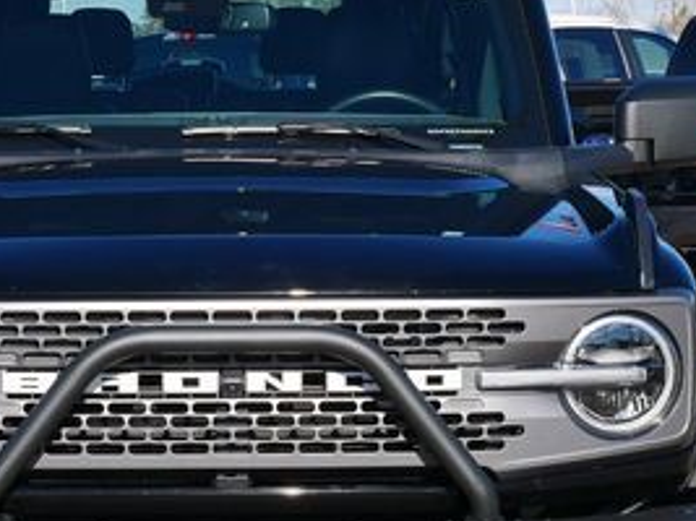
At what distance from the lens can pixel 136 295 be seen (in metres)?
4.69

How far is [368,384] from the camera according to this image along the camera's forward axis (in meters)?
4.70

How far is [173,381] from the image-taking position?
4.67 m

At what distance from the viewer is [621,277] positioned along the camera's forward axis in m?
4.91

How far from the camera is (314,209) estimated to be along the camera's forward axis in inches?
205

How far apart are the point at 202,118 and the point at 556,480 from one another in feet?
5.38

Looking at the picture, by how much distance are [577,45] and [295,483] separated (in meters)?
17.1

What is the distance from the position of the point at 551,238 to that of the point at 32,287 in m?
0.99

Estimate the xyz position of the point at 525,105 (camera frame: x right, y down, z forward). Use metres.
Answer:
(0.40, -0.35, 6.14)

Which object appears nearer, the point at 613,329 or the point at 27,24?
the point at 613,329

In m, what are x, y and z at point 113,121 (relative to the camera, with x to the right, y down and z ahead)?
(-0.52, -0.31, 6.02)

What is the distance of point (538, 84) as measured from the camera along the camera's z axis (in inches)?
243

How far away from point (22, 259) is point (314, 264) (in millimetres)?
527

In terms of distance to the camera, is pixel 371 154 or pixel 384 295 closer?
pixel 384 295

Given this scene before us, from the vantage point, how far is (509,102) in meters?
6.15

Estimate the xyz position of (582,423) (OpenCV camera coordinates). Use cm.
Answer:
(41, 28, 476)

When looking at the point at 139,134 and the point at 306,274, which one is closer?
the point at 306,274

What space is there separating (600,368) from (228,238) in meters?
0.71

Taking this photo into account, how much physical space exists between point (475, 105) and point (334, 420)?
164 cm

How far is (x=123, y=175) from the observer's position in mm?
5611

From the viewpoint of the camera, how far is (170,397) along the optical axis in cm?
467
